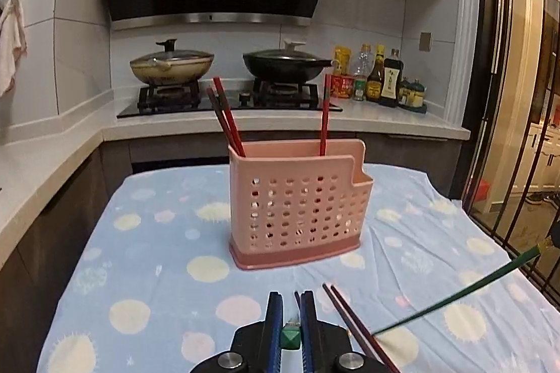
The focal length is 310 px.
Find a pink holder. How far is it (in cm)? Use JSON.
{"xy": [299, 205], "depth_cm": 36.1}
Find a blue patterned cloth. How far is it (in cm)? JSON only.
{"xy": [157, 296], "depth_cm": 32.5}
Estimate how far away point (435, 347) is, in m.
0.292
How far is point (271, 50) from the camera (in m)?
1.035
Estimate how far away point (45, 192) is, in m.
0.434
